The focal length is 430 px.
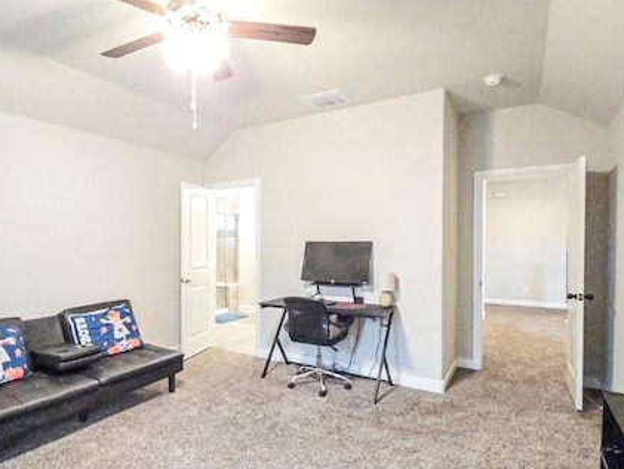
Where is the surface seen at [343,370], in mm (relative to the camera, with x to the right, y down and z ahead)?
(315, 1447, 4477)

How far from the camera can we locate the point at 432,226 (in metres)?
4.13

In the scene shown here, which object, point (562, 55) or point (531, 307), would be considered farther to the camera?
point (531, 307)

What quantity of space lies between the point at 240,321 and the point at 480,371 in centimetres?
367

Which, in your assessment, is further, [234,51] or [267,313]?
[267,313]

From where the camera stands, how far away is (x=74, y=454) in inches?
95.1

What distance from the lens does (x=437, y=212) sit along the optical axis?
4101 mm

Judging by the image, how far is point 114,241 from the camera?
4.19 meters

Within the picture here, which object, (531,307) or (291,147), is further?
(531,307)

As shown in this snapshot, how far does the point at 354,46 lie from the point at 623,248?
8.41 ft

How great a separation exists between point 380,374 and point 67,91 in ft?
11.9

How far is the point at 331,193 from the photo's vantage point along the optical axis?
15.2ft

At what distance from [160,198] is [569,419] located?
432 centimetres

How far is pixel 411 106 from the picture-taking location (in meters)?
4.25

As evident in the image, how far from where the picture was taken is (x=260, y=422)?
3108mm

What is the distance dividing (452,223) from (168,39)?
3.30 m

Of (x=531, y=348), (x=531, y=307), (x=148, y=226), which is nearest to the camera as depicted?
(x=148, y=226)

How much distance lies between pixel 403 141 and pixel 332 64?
46.3 inches

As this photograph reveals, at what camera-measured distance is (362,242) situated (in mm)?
4409

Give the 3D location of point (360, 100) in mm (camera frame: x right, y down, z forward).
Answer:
(424, -1232, 4302)

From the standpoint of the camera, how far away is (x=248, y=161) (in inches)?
202

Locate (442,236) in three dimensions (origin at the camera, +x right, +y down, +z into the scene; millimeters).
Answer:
(1152, 47, 4111)

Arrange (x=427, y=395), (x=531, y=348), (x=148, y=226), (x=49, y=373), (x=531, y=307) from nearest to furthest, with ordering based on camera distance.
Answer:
(x=49, y=373) → (x=427, y=395) → (x=148, y=226) → (x=531, y=348) → (x=531, y=307)
